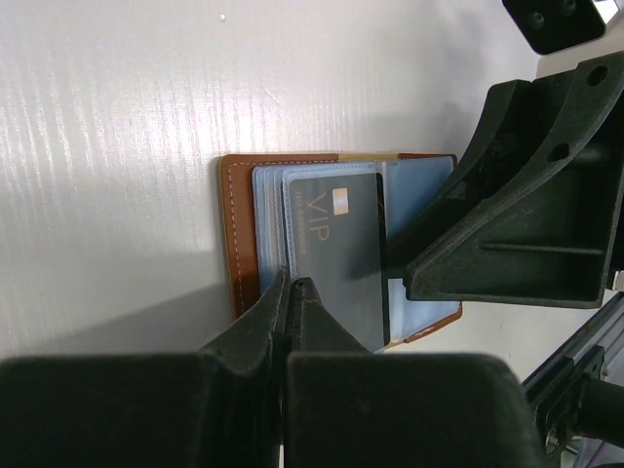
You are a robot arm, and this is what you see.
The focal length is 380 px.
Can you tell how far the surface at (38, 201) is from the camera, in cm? 10.6 cm
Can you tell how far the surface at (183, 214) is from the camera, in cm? 13.3 cm
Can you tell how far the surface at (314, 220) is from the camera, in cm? 15.7 cm
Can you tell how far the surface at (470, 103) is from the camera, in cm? 24.9 cm
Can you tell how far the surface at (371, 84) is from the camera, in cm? 18.8 cm
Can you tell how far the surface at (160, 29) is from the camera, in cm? 12.4 cm
